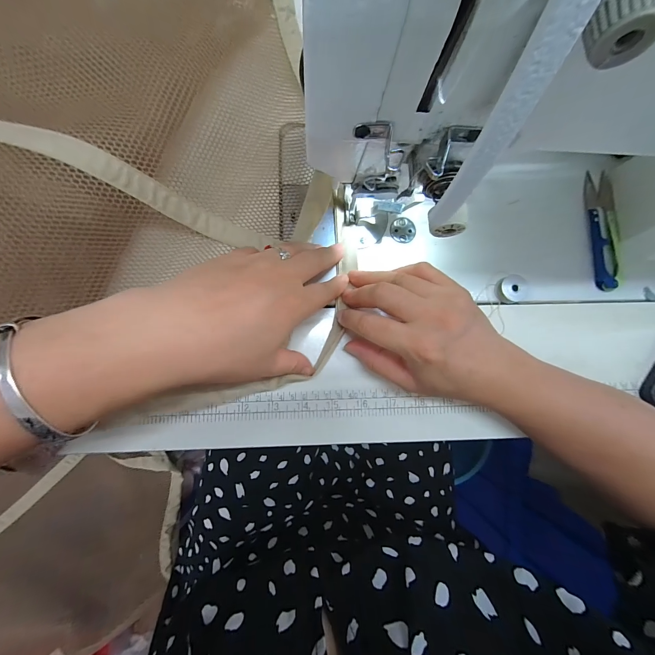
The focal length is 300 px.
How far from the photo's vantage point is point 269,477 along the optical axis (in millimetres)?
349

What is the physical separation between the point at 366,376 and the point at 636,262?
0.278 m

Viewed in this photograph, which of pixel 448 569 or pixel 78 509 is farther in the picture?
pixel 78 509

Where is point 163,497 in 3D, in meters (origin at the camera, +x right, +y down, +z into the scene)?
(-0.252, 0.262, 0.456)

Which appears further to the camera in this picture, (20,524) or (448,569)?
(20,524)

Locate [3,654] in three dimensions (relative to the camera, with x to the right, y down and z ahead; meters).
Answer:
(-0.424, 0.427, 0.387)

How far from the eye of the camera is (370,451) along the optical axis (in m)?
0.420

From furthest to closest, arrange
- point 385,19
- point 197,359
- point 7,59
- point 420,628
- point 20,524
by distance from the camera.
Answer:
point 20,524 > point 7,59 > point 420,628 > point 197,359 > point 385,19

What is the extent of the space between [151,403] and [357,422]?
0.528 ft

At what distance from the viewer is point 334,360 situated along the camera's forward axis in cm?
26.3

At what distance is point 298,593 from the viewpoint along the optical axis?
220mm

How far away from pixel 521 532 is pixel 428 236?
2.230ft

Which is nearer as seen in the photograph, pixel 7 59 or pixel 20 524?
pixel 7 59

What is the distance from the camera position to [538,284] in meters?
0.274

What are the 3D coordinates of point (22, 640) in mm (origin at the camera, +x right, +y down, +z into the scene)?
(-403, 414, 391)

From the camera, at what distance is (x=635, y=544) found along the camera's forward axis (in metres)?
0.232

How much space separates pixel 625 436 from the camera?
0.211 meters

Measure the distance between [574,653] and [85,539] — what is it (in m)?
0.572

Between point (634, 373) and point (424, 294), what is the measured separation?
0.750ft

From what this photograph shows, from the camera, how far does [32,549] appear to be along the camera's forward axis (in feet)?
1.378

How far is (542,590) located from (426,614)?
0.074 metres

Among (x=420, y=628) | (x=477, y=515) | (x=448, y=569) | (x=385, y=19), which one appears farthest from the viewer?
(x=477, y=515)

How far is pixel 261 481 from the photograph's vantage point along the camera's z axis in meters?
0.347
